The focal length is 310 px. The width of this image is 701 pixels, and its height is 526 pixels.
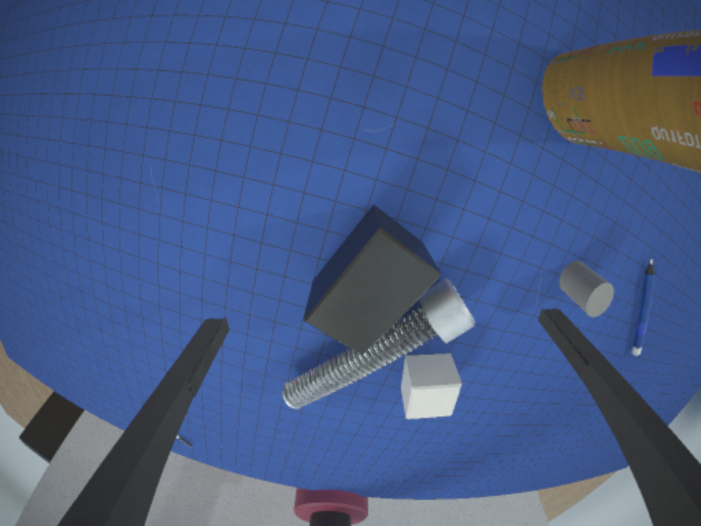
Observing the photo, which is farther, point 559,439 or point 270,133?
point 559,439

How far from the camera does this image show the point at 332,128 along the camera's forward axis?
139 millimetres

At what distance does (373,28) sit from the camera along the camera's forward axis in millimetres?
118

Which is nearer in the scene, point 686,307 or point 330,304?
point 330,304

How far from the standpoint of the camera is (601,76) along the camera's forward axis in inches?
3.07

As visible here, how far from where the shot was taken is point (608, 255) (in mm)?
165

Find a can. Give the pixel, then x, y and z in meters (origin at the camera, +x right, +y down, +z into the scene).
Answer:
(629, 99), at (0.100, -0.059, 0.068)

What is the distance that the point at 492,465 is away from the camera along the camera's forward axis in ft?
0.880

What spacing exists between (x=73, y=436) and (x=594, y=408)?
0.873m

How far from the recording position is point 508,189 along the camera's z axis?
15.0 centimetres

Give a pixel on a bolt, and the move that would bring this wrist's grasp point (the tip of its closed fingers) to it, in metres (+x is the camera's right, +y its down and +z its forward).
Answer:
[389,347], offset (0.008, 0.026, 0.067)

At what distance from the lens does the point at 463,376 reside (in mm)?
205

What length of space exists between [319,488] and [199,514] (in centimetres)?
32.8

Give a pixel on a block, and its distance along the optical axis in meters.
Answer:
(370, 282), 0.127 meters

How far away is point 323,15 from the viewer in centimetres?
11.5

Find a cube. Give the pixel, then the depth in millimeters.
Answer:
[430,385], 168 millimeters

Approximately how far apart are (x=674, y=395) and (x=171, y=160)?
0.663m

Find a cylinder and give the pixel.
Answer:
(586, 288)

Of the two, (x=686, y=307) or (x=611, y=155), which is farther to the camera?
(x=686, y=307)

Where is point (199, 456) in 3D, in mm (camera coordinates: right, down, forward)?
(-165, 211, 264)

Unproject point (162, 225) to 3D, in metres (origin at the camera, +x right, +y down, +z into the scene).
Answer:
(-0.111, -0.022, 0.159)

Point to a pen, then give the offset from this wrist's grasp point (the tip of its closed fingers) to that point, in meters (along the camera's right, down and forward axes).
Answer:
(644, 308), offset (0.235, 0.019, 0.080)

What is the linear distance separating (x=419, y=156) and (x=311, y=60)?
0.071 metres
